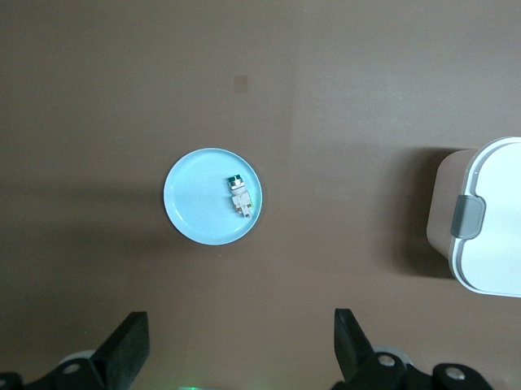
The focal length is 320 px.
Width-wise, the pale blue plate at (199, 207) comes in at 18 centimeters.
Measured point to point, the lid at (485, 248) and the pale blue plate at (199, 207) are 48 centimeters apart.
